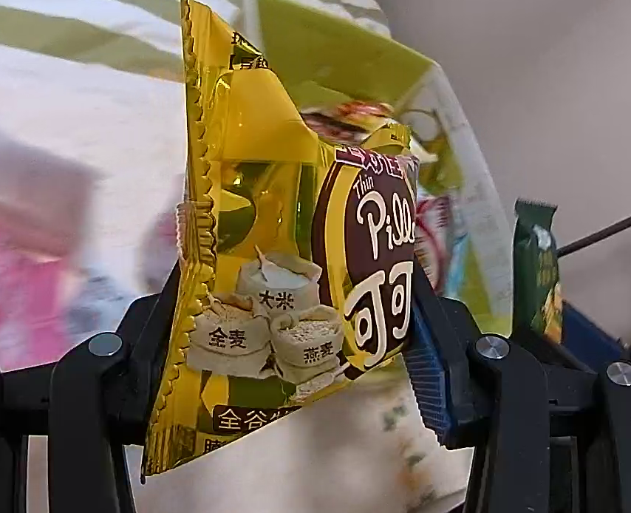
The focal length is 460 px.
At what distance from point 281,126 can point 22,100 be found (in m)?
0.33

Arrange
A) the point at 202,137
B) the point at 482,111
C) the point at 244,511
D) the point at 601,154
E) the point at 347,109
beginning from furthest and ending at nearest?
the point at 482,111 → the point at 601,154 → the point at 347,109 → the point at 244,511 → the point at 202,137

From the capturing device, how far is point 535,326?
17.4cm

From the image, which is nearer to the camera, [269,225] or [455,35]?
[269,225]

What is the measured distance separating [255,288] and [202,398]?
0.076 feet

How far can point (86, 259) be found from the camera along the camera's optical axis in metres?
0.29

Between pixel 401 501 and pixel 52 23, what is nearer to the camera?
pixel 401 501

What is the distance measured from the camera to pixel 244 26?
0.31 m

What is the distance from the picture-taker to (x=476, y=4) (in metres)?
1.04

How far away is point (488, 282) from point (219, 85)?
15.78 inches

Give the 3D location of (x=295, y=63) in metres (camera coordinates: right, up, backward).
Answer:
(-0.019, 0.186, -0.414)

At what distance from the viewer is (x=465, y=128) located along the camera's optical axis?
17.70 inches

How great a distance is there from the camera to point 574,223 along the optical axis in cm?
86.0

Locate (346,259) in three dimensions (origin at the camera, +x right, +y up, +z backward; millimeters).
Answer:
(6, -1, -84)

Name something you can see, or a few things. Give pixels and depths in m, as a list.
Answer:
- yellow foil snack bag (272, 255): 0.078 m

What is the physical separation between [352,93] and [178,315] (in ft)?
1.47

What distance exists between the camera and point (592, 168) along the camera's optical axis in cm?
82.6

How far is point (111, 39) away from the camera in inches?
22.07
